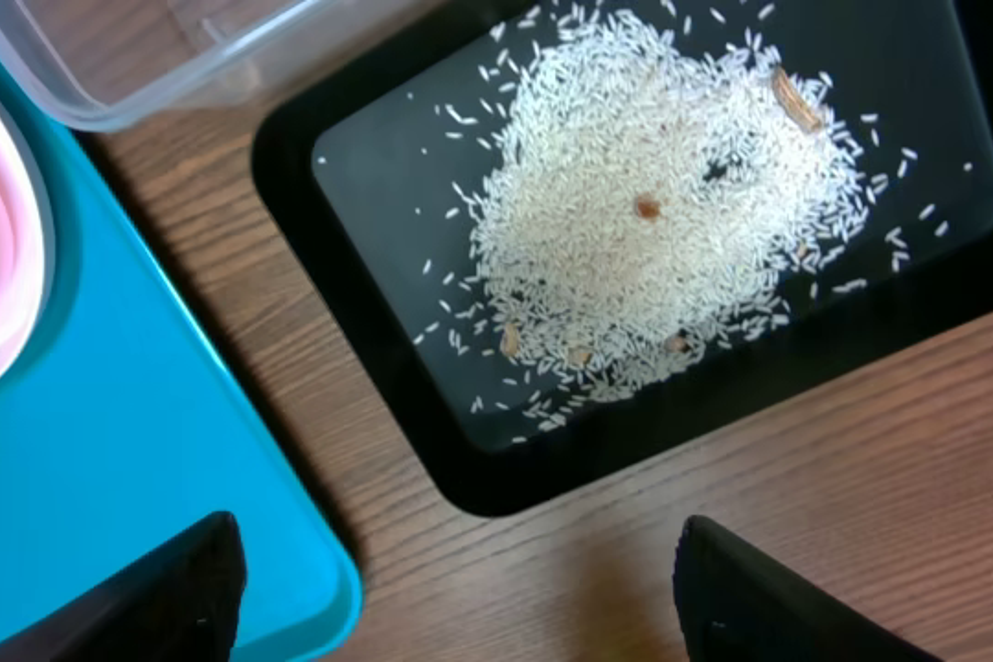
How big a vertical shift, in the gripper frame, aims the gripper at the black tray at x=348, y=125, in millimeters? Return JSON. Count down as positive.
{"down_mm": -45}
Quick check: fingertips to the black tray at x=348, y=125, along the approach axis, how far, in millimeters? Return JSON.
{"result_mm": 192}
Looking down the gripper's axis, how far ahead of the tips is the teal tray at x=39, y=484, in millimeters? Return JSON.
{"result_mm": 176}
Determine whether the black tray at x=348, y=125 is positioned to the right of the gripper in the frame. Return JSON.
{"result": false}
